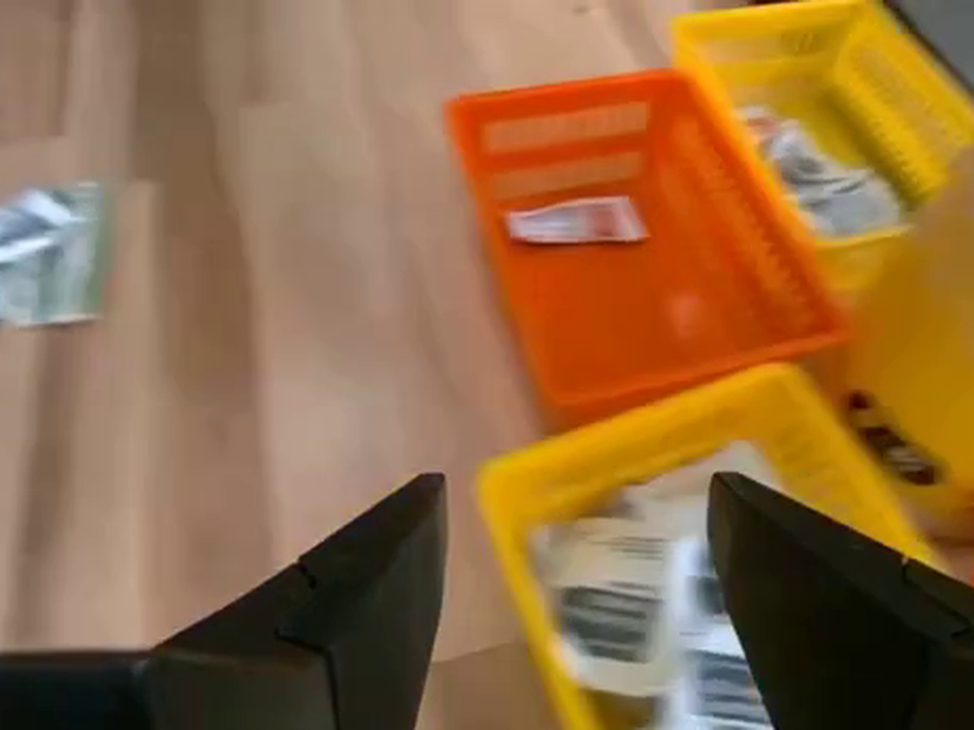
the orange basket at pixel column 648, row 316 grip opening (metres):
0.114
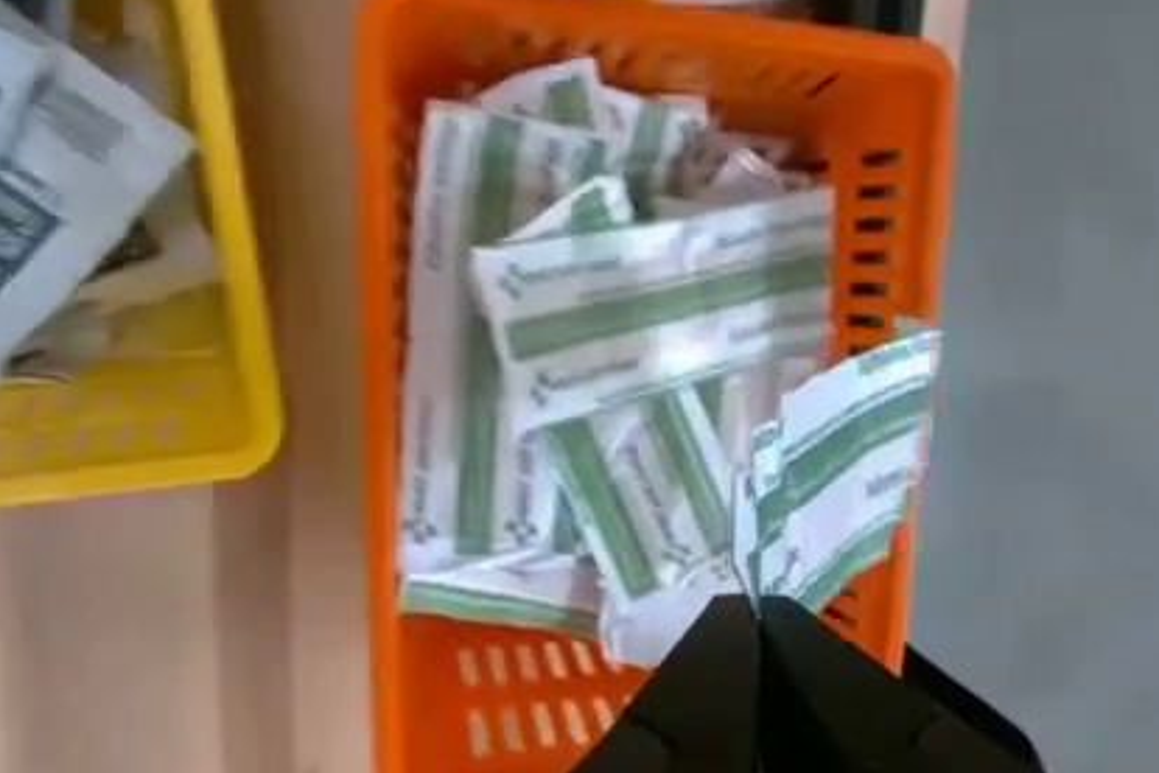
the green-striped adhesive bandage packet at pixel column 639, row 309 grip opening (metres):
0.032
